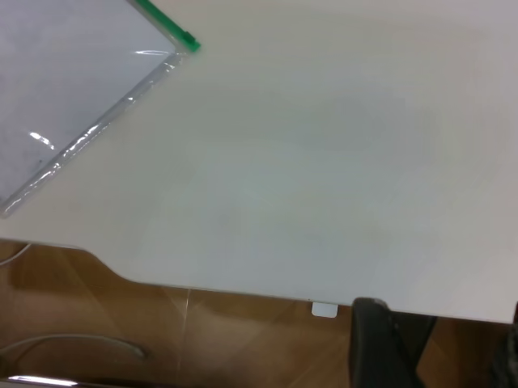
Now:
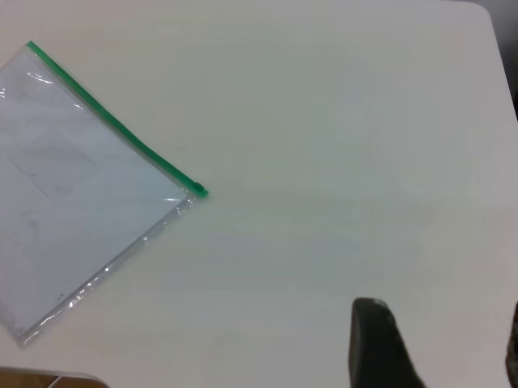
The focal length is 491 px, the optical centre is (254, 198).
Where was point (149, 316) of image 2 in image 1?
[138, 187]
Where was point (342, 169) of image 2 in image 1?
[360, 19]
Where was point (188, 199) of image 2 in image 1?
[177, 52]
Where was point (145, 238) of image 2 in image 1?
[131, 98]
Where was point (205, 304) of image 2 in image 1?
[199, 176]
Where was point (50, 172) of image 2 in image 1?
[13, 14]
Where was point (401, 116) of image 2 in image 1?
out of view
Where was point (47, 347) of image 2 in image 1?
[30, 216]
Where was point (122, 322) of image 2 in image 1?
[109, 193]
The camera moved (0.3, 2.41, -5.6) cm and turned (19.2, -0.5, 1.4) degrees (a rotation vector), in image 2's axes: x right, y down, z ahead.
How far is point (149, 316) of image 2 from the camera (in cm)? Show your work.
In image 1: (138, 187)
Lens distortion: small
With the camera's turn undone = (138, 187) rotated by (-19.2, 0.5, -1.4) degrees = (139, 360)
Shift in y = 360 - 316 = 44 px
Pixels from centre = 360 - 198 = 162 px
Depth = (focal length * move down - pixels from centre * move ahead) / shift = (491 * 2.41 - 162 * (-5.6)) / 44 = (1183.31 - (-907.2)) / 44 = 2090.51 / 44 = 47.5 cm
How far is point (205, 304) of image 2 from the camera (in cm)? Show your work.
In image 1: (199, 176)
Lens distortion: small
With the camera's turn undone = (199, 176) rotated by (-19.2, 0.5, -1.4) degrees = (203, 346)
Shift in y = 346 - 304 = 42 px
Pixels from centre = 346 - 198 = 148 px
Depth = (focal length * move down - pixels from centre * move ahead) / shift = (491 * 2.41 - 148 * (-5.6)) / 42 = (1183.31 - (-828.8)) / 42 = 2012.11 / 42 = 47.9 cm
